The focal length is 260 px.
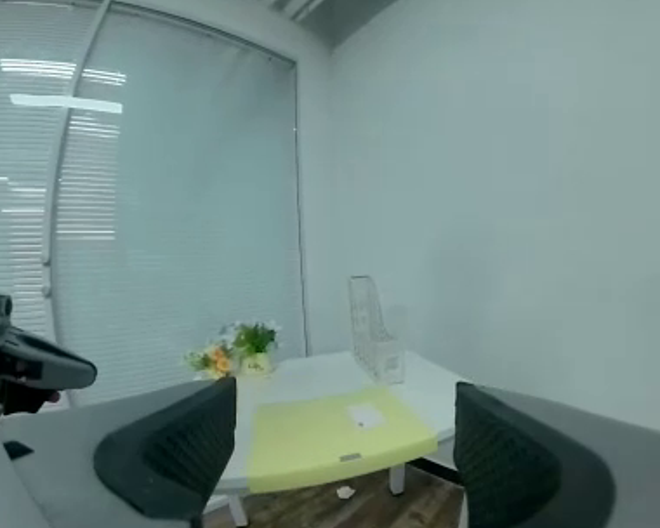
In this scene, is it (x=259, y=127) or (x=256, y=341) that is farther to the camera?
(x=259, y=127)

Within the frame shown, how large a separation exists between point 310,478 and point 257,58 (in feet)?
6.045

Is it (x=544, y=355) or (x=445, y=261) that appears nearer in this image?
(x=544, y=355)

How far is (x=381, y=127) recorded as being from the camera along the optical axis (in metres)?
1.306

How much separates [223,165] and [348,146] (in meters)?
0.745

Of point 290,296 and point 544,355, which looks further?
point 290,296

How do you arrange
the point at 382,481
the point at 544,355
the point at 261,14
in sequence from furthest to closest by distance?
the point at 261,14, the point at 382,481, the point at 544,355

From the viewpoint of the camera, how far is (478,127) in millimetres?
915

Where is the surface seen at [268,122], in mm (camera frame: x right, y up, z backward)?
(-346, 777, -1314)

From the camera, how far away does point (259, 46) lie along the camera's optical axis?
4.058ft

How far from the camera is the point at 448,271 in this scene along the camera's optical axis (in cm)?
104.8

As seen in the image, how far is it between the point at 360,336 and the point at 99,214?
1.107 meters

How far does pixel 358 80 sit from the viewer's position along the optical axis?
1.426 m

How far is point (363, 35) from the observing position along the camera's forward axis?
1.386m

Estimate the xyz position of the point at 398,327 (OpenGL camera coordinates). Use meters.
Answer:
(0.334, -0.313, -1.245)

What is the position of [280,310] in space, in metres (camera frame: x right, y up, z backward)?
(-0.253, -0.236, -1.326)

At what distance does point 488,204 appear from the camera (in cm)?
90.9

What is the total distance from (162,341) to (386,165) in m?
1.338

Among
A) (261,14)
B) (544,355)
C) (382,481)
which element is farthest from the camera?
(261,14)

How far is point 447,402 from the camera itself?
570 millimetres

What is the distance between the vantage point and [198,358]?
0.804 metres

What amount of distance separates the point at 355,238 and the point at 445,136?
71.0 centimetres

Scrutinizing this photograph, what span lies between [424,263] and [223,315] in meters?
0.949
